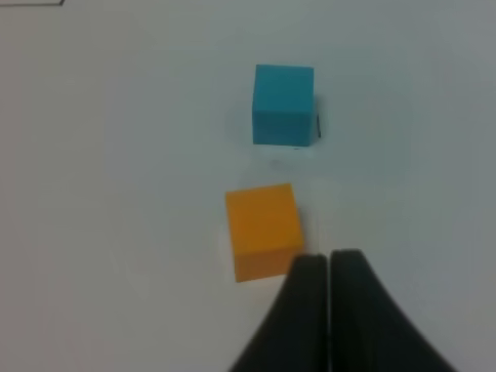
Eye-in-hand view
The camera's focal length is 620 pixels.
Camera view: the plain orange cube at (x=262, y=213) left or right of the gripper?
Left
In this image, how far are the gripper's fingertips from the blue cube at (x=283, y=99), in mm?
300 mm
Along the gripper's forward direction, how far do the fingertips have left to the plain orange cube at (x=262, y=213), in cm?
22.1 cm
